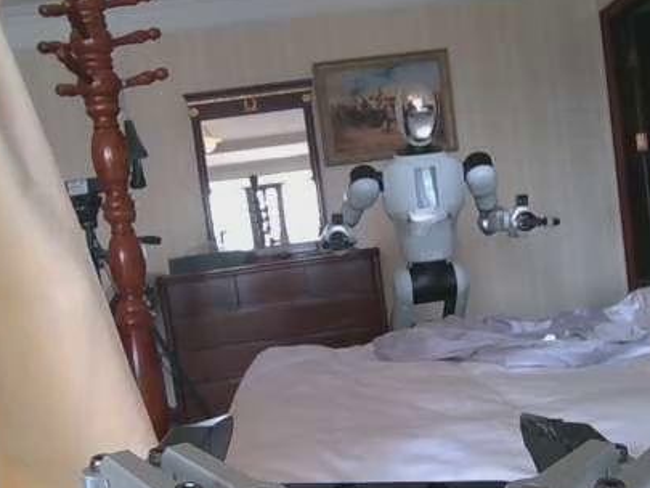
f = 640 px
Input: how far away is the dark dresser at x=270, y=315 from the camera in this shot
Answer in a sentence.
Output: Relative to the camera, the dark dresser at x=270, y=315 sits at a depth of 333 centimeters.
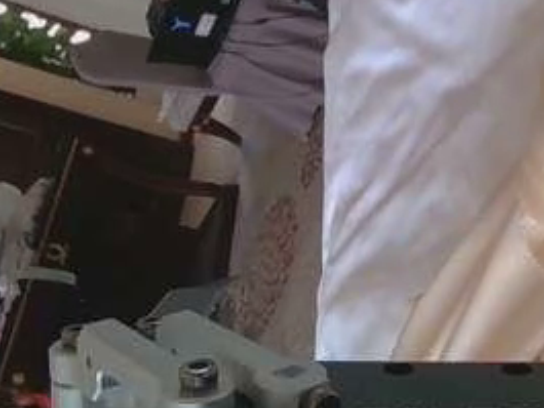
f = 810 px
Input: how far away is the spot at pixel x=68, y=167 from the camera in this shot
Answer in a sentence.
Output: Relative to the camera, the spot at pixel x=68, y=167 sits at a depth of 369 centimeters.
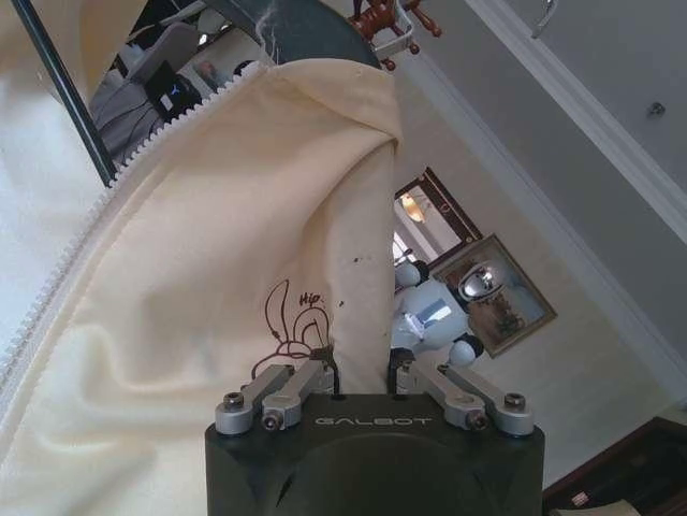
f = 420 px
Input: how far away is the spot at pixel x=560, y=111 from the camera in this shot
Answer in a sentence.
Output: Relative to the camera, the spot at pixel x=560, y=111 sits at a depth of 260 centimeters.
